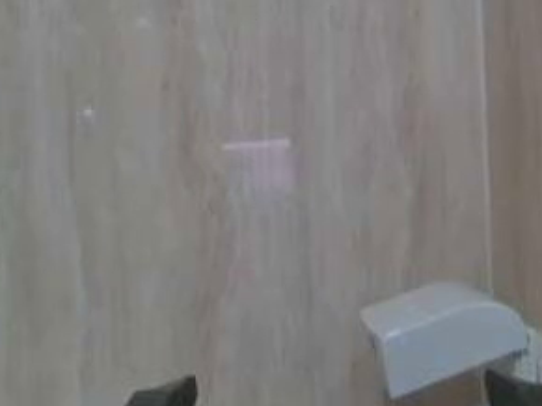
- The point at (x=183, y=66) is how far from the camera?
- 571 millimeters
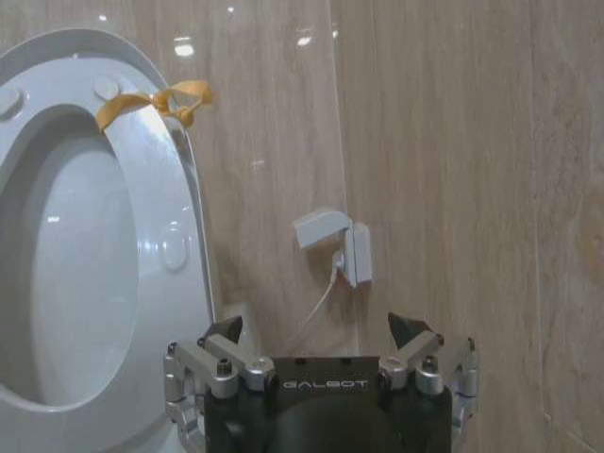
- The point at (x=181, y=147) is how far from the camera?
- 413 millimeters
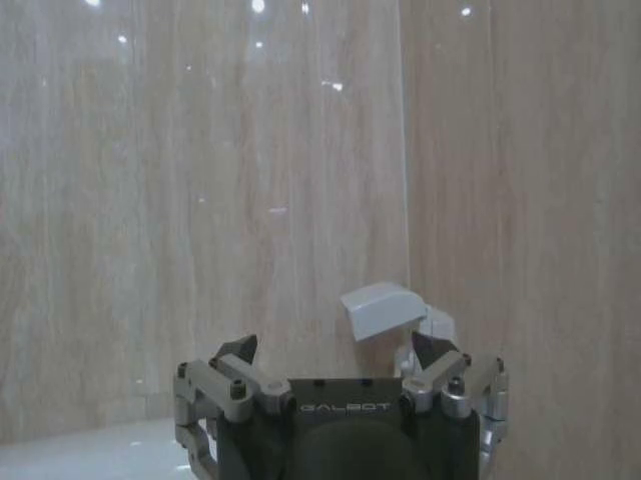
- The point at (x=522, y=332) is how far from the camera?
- 345 millimeters
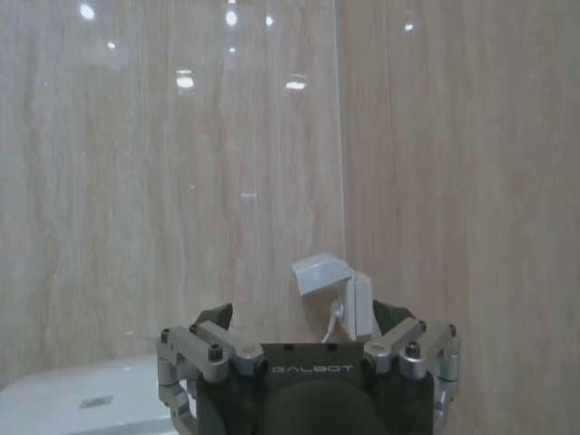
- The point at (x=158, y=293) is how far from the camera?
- 671 millimeters
